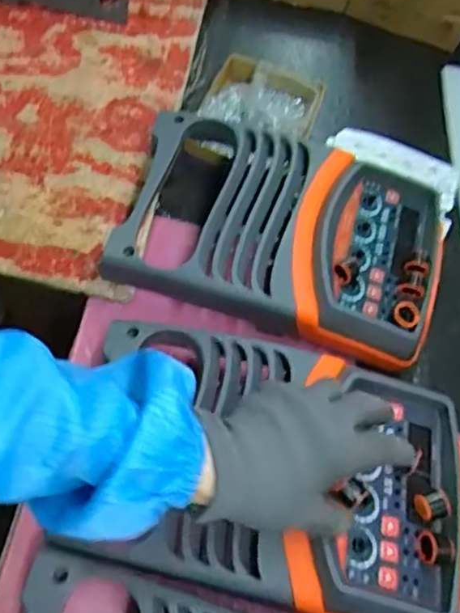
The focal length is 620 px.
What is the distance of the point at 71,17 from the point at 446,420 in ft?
2.361

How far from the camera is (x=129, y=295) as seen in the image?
650mm

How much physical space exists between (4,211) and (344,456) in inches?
17.91

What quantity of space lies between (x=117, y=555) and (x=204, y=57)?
67.5 cm

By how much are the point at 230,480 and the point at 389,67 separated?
2.704 ft

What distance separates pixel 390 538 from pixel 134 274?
31.7 centimetres

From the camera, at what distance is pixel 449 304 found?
702 mm

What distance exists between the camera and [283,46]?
36.29 inches

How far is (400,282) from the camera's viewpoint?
627 mm

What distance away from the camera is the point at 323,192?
2.073ft

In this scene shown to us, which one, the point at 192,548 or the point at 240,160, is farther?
the point at 240,160

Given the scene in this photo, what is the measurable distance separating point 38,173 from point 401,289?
1.390 ft

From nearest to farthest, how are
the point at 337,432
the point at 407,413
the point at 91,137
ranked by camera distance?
1. the point at 337,432
2. the point at 407,413
3. the point at 91,137

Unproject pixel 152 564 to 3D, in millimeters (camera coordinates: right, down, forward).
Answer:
(-60, 192, 491)

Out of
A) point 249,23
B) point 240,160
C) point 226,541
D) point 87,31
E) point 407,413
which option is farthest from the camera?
point 249,23

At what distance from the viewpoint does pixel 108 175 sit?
71.7cm

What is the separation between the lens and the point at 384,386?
567 mm

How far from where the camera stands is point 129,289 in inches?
25.57

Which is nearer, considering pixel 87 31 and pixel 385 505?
pixel 385 505

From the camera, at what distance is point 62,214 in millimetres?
683

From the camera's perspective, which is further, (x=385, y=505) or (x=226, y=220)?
(x=226, y=220)

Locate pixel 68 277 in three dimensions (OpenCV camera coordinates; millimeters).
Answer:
(-174, -31, 653)

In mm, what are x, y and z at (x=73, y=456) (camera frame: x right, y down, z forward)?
(-85, 80, 340)
